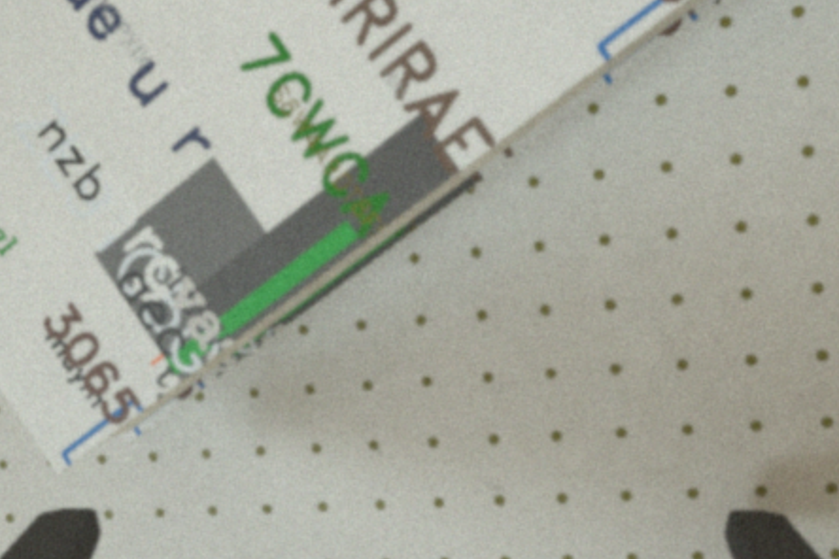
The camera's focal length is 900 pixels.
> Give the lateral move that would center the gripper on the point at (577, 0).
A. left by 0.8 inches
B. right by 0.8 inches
B. right by 0.8 inches
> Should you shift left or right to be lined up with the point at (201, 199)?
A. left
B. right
A. left
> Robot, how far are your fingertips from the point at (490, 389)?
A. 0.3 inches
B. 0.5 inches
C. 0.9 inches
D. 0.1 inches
C. 0.9 inches
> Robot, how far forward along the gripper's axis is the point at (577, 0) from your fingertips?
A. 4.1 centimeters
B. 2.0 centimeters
B. 2.0 centimeters
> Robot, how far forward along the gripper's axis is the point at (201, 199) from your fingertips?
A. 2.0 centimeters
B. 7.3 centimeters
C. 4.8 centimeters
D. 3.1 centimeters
A. 2.0 centimeters
